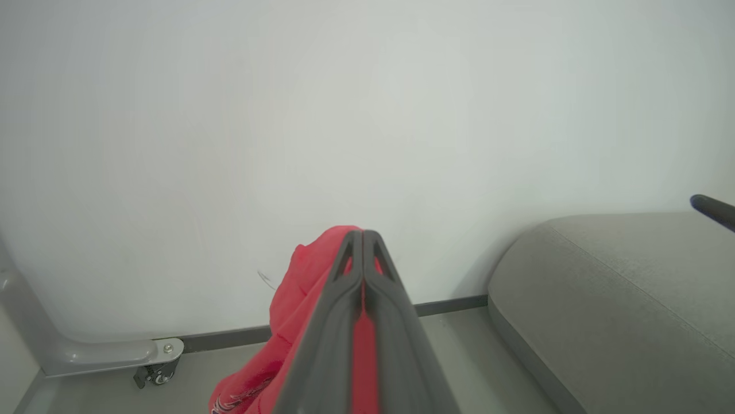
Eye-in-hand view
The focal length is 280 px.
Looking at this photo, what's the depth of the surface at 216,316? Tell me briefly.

The surface at 216,316 lies at roughly 0.517 meters from the camera.

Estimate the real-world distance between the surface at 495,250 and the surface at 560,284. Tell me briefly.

The distance from the surface at 495,250 to the surface at 560,284 is 0.178 meters.

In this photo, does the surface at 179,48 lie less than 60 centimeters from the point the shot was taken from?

yes

